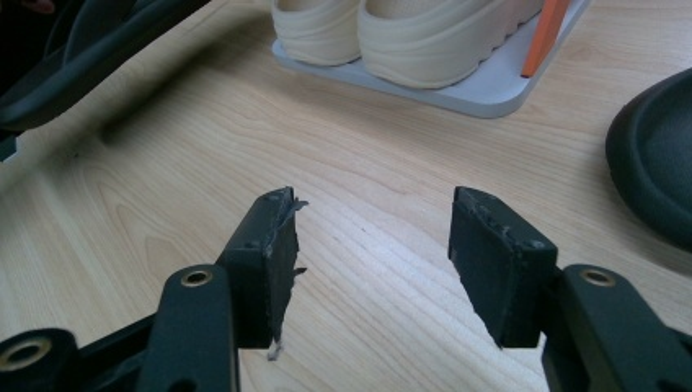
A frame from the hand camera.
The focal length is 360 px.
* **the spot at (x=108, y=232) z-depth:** 11.1 inches
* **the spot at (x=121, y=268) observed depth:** 10.1 inches
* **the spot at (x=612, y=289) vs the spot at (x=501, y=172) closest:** The spot at (x=612, y=289)
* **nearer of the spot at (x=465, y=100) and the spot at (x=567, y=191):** The spot at (x=567, y=191)
